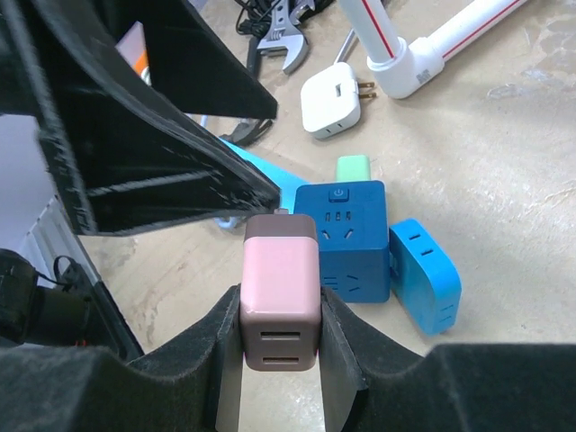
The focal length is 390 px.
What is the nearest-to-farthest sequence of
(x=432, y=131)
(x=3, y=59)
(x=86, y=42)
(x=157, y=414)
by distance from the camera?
(x=157, y=414)
(x=86, y=42)
(x=3, y=59)
(x=432, y=131)

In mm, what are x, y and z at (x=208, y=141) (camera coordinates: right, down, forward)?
(-31, -29, 153)

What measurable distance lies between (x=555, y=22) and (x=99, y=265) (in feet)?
1.79

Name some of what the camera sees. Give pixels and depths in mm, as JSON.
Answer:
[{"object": "pink plug", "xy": [280, 270], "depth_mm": 125}, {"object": "blue socket cube", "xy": [345, 236], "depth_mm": 235}]

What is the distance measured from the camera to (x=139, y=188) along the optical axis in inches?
6.27

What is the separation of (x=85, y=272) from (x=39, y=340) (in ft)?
0.39

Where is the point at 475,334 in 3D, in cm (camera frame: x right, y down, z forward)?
(11.7, 7.4, 24.1)

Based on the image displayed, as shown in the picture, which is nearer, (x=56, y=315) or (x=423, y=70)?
(x=423, y=70)

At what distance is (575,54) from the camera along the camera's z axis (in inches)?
10.89

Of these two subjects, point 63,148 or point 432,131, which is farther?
point 432,131

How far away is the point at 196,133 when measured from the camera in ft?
0.49

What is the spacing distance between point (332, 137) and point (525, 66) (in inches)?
6.41

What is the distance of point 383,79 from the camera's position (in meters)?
0.32

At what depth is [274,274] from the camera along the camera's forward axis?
124mm

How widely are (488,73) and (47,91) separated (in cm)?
30.9

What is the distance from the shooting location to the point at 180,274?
416mm

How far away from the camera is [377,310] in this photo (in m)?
0.28

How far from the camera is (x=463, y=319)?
0.815 feet
